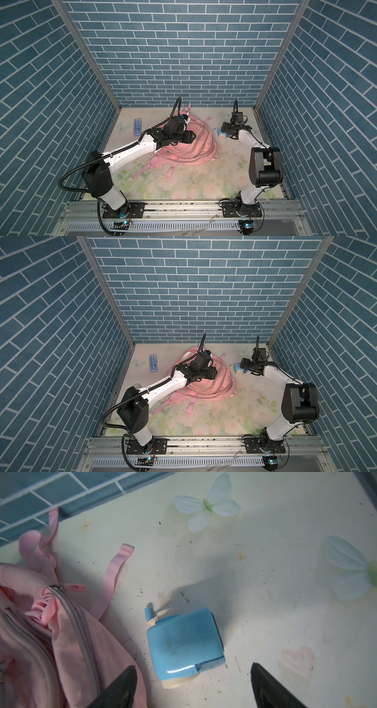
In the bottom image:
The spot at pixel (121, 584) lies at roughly 23 centimetres from the camera.
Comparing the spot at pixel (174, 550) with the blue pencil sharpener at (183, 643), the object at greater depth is the spot at pixel (174, 550).
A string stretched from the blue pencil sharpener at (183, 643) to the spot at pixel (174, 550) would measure 15 centimetres.
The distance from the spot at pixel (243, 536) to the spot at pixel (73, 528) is 34 centimetres.
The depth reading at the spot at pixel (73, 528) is 28 centimetres.
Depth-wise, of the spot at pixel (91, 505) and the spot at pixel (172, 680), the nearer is the spot at pixel (172, 680).
